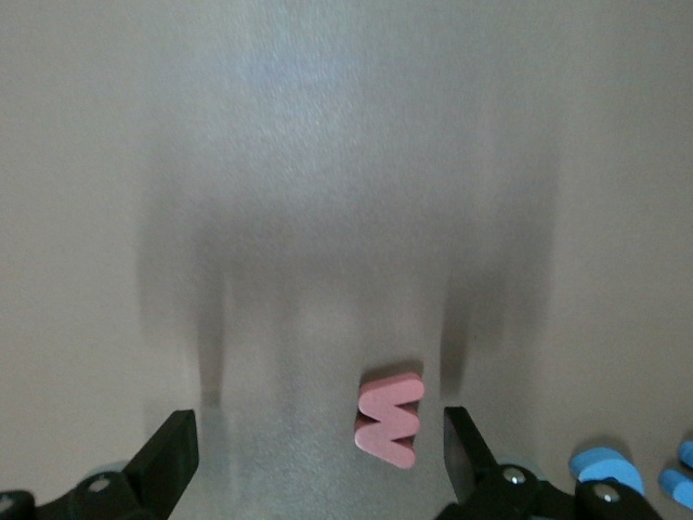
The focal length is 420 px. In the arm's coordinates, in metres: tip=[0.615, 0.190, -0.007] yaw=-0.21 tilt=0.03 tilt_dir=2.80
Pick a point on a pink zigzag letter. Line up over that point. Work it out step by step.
Pink zigzag letter: at (383, 438)
Where the gripper would land: (321, 411)
Offset right in the picture ≈ 0.024 m
Offset up in the picture ≈ -0.008 m
Picture right, in the arm's axes = (cos(yaw), sin(yaw)) = (cos(-0.21), sin(-0.21)) = (0.978, -0.208)
Picture up, in the arm's axes = (-sin(yaw), cos(yaw)) = (0.208, 0.978)
Move = offset right · picture right + offset up · picture up = 0.024 · (0.978, -0.208) + (-0.008) · (0.208, 0.978) = (0.022, -0.013) m
New position = tip + move = (0.615, 0.190) + (0.022, -0.013) = (0.637, 0.177) m
Distance to move = √(0.022² + (-0.013)²) = 0.026 m
Lined up before moving (within 0.02 m)? 0.026 ≥ 0.02, so no
